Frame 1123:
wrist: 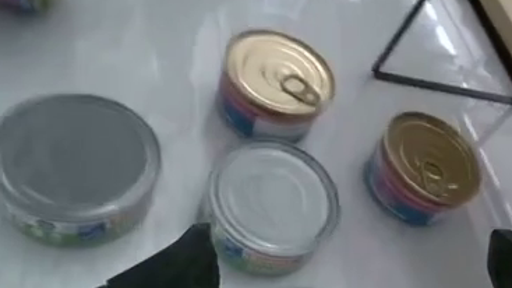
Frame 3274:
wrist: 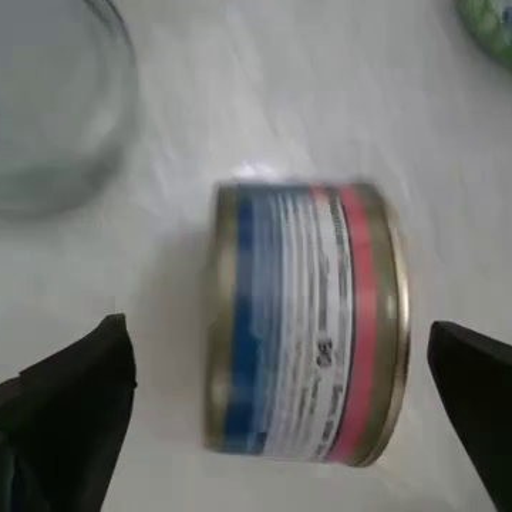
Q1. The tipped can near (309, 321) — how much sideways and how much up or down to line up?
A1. right by 0.4 centimeters and up by 0.3 centimeters

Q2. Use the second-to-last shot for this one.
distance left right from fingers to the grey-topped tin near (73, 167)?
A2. left by 14.7 centimeters

